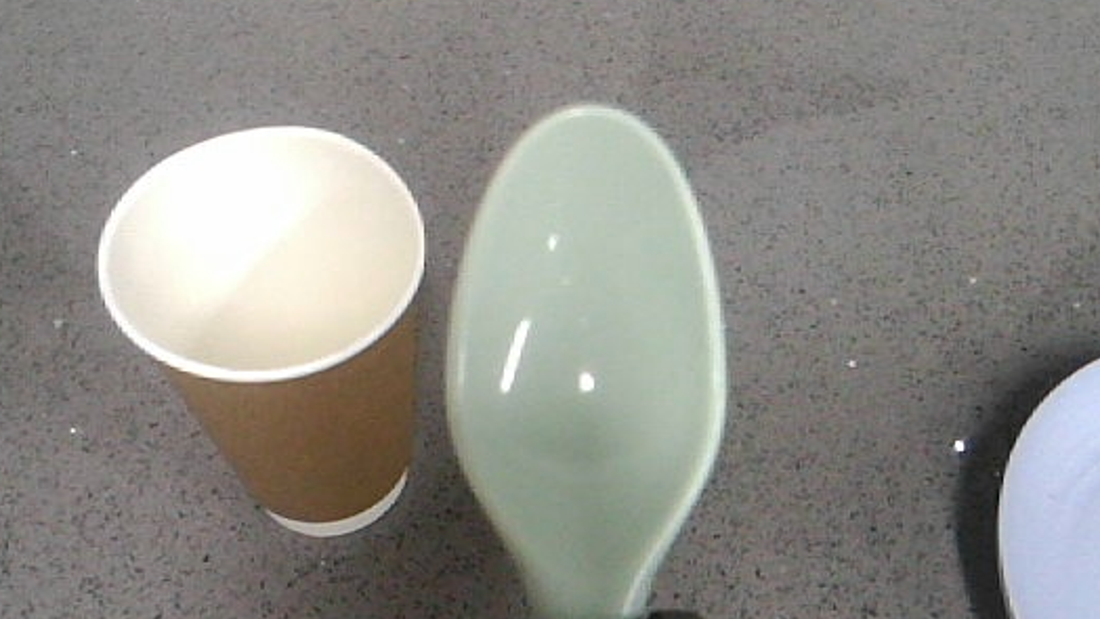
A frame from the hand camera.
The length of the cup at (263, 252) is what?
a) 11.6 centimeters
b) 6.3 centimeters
a
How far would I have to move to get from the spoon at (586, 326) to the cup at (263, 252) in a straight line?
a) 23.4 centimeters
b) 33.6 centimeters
a
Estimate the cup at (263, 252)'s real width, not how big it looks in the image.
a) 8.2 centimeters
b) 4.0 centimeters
a
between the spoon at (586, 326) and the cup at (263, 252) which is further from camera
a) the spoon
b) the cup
b
